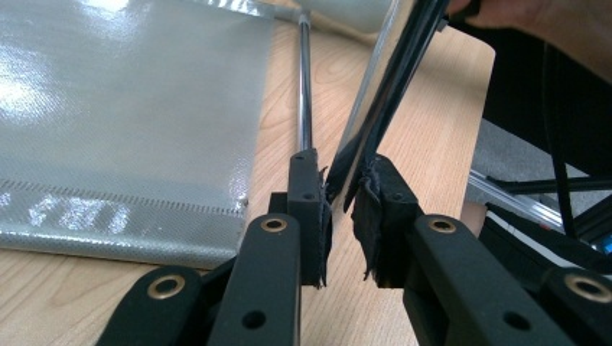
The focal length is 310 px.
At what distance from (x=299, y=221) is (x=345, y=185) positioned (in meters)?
0.021

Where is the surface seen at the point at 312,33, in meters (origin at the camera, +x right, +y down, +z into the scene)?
(0.006, -0.135, 0.301)

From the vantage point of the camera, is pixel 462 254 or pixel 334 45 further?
pixel 334 45

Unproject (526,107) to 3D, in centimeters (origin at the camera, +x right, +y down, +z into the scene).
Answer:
(81.3, -24.4, 114.9)

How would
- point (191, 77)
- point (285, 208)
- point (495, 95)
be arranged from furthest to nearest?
1. point (495, 95)
2. point (191, 77)
3. point (285, 208)

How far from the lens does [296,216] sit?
79 mm

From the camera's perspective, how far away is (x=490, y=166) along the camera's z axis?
1403 mm

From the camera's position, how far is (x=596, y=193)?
4.648 ft

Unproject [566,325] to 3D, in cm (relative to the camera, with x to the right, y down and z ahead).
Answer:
(4.4, 2.6, 5.3)

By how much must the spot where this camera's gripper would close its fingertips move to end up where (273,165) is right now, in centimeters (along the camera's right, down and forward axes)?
(-2.8, -0.6, 6.4)

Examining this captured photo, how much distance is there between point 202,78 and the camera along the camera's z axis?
0.696ft

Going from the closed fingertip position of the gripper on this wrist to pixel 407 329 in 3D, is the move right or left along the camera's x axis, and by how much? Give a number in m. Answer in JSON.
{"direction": "right", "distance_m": 0.033}

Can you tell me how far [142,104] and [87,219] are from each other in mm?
79

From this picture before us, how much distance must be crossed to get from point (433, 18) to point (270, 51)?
0.211 metres

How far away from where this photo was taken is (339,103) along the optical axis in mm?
231

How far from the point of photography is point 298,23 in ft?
1.008

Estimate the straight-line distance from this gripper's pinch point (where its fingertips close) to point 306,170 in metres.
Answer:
0.020

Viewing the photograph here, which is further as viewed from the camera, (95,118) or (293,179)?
(95,118)

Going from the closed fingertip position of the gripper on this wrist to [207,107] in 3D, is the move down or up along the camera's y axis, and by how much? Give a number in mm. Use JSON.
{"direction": "up", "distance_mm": 43}

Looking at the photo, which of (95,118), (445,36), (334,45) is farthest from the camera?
(445,36)

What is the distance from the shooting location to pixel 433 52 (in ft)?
1.120

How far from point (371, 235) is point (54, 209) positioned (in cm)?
13.1

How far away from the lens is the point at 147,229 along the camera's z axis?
134 mm

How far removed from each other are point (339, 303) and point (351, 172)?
6.9 cm

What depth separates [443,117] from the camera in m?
0.253

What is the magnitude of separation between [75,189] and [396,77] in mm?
142

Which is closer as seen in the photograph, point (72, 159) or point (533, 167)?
point (72, 159)
